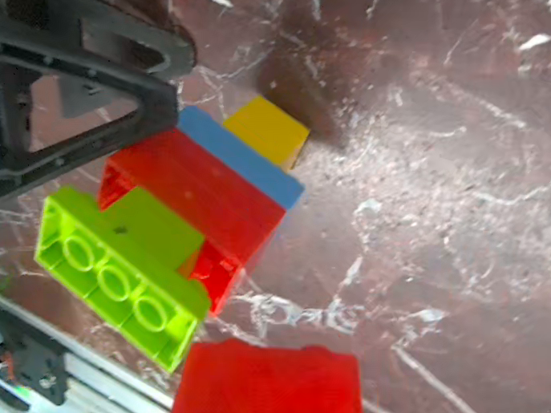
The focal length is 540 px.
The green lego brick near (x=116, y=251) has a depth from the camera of 7 inches.
